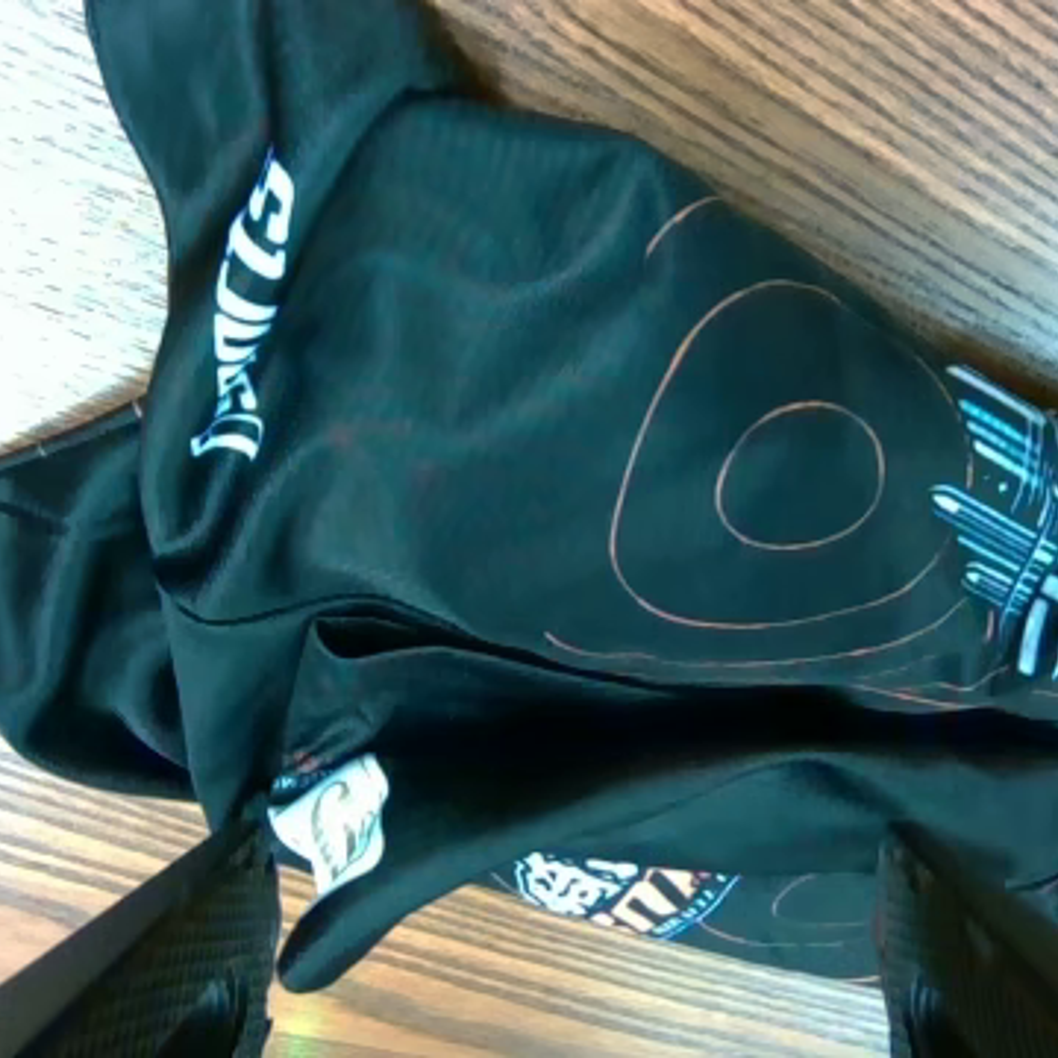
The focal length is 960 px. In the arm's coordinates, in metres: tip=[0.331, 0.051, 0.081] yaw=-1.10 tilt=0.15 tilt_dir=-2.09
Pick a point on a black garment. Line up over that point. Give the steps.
Black garment: pixel (559, 524)
Where the gripper would land: (545, 514)
Offset right in the picture ≈ 0.001 m
Offset up in the picture ≈ -0.002 m
Picture right, in the arm's axes = (cos(yaw), sin(yaw)) = (cos(-1.10), sin(-1.10)) = (0.454, -0.891)
Picture up, in the arm's axes = (-sin(yaw), cos(yaw)) = (0.891, 0.454)
Move = offset right × picture right + offset up × picture up = 0.001 × (0.454, -0.891) + (-0.002) × (0.891, 0.454) = (-0.001, -0.002) m
New position = tip + move = (0.331, 0.051) + (-0.001, -0.002) = (0.330, 0.049) m
Distance to move = √((-0.001)² + (-0.002)²) = 0.002 m
Lined up before moving (within 0.02 m)? 0.002 < 0.02, so yes
